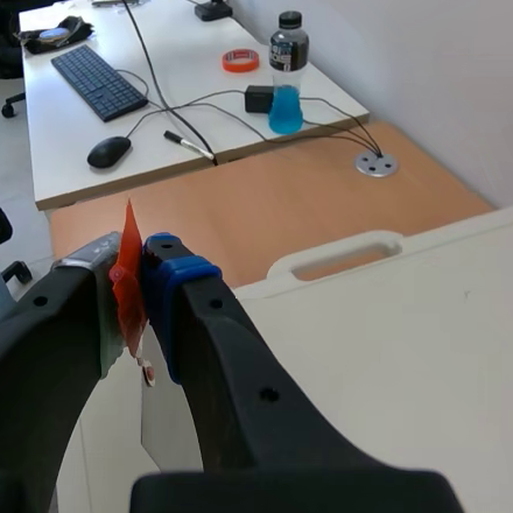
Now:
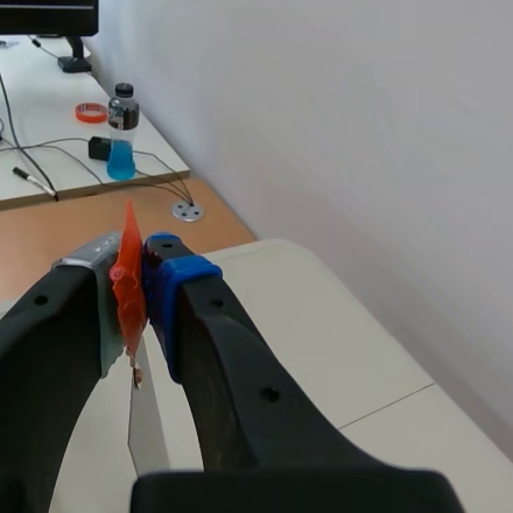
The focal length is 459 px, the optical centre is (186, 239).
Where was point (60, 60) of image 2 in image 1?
[197, 8]
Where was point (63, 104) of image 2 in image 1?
[208, 55]
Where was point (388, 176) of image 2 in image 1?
out of view
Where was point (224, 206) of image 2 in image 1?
[423, 155]
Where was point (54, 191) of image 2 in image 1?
[212, 154]
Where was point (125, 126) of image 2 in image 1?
[292, 66]
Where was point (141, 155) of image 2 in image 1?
[308, 102]
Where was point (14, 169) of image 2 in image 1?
[165, 133]
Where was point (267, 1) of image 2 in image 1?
out of view
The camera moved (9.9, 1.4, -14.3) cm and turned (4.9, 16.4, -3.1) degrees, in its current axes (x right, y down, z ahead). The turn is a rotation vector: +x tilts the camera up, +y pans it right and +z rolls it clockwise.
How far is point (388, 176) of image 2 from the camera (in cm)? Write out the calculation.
In image 1: out of view, so can't triangulate
Depth by eye ≈ 68.2 cm
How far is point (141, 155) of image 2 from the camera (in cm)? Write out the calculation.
In image 1: (308, 102)
Lens distortion: small
With the camera's turn undone = (308, 102) rotated by (-4.9, -16.4, 3.1) degrees = (179, 151)
Shift in x = 179 - 141 = 38 px
Pixels from centre = 179 - 186 = -7 px
Depth = (focal length * move right - pixels from centre * move ahead) / shift = (459 * 9.9 - (-7) * (-14.3)) / 38 = (4544.1 - 100.1) / 38 = 4444 / 38 = 116.9 cm
